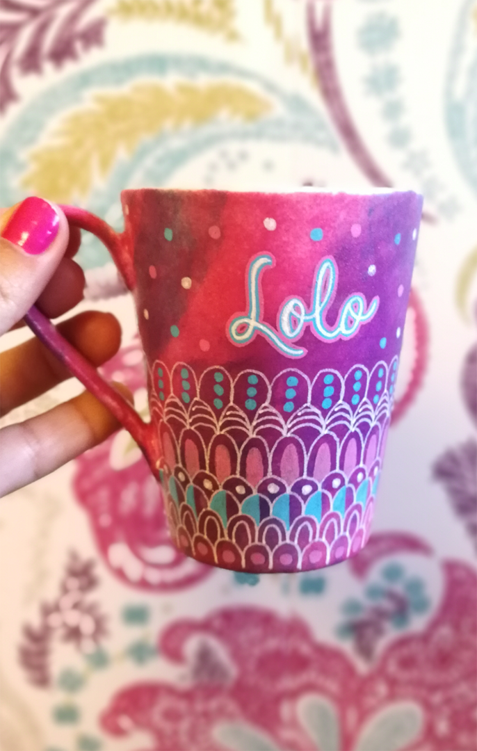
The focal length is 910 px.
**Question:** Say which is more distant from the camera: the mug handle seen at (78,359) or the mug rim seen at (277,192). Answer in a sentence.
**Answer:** Depth comparison of the mug handle seen at (78,359) and the mug rim seen at (277,192): the farther is the mug handle.

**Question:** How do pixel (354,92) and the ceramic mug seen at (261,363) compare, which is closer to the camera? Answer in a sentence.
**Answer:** Looking at pixel (354,92) and the ceramic mug seen at (261,363), what sits nearer the lens is the ceramic mug seen at (261,363).

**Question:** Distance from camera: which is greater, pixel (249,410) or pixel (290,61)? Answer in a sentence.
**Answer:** Between pixel (249,410) and pixel (290,61), the greater distance from the camera belongs to pixel (290,61).

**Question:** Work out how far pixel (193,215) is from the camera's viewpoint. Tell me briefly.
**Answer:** Along the camera's viewing axis, pixel (193,215) is 23.4 cm out.

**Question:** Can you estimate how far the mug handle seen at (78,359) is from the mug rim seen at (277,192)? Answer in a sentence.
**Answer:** Taking depth into account, the mug rim seen at (277,192) and the mug handle seen at (78,359) are 8.6 cm apart.

